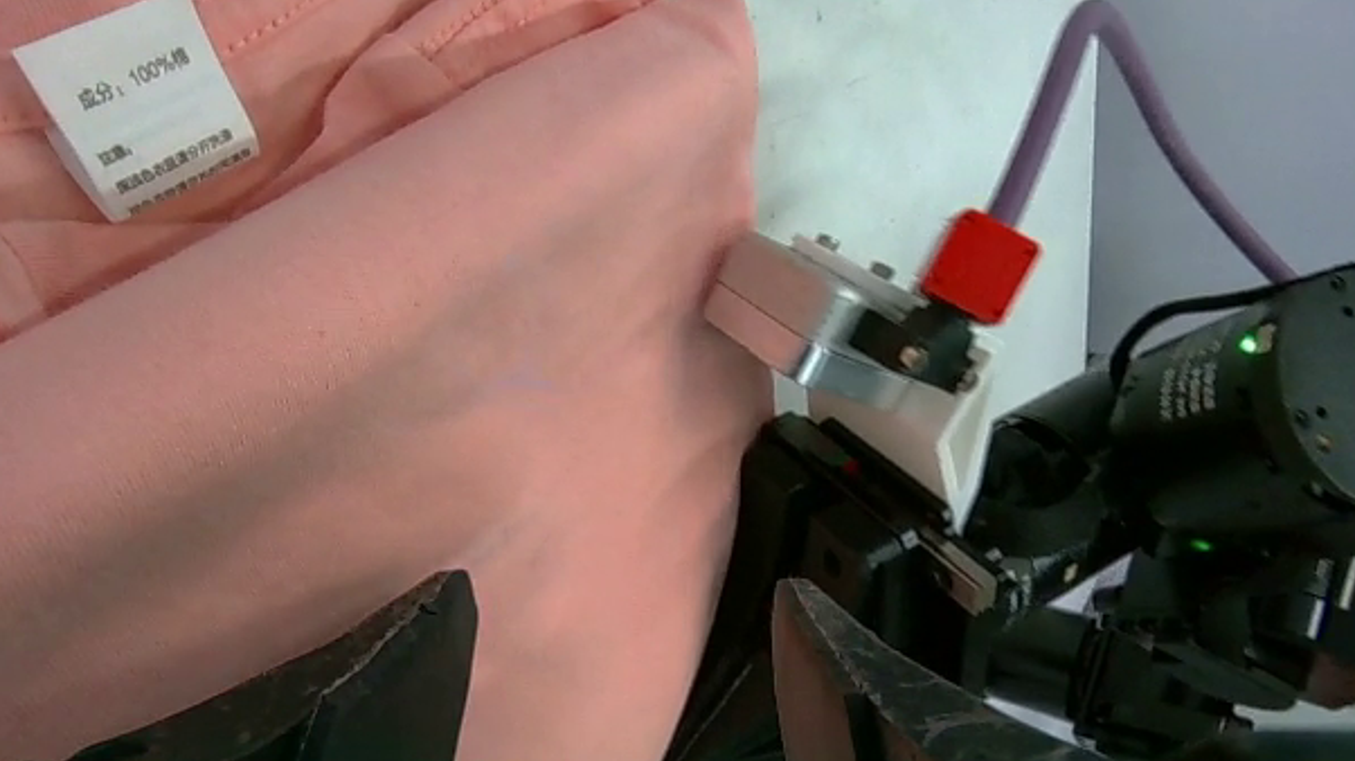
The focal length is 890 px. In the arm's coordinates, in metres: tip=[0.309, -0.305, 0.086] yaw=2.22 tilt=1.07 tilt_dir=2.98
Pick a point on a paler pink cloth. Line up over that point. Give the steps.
Paler pink cloth: at (410, 347)
Spot straight below the gripper: (472, 557)
Error right in the image ≈ -0.018 m
Error up in the image ≈ 0.041 m
Image right, in the arm's axes = (cos(yaw), sin(yaw)) = (cos(2.22), sin(2.22)) = (-0.605, 0.797)
Image up, in the arm's axes = (-sin(yaw), cos(yaw)) = (-0.797, -0.605)
Move = error right × image right + error up × image up = -0.018 × (-0.605, 0.797) + 0.041 × (-0.797, -0.605) = (-0.022, -0.039) m
Goal = tip + move = (0.309, -0.305) + (-0.022, -0.039) = (0.287, -0.344) m
Distance to move = √((-0.022)² + (-0.039)²) = 0.045 m
Lined up to begin with (within 0.02 m)? 0.045 ≥ 0.02, so no
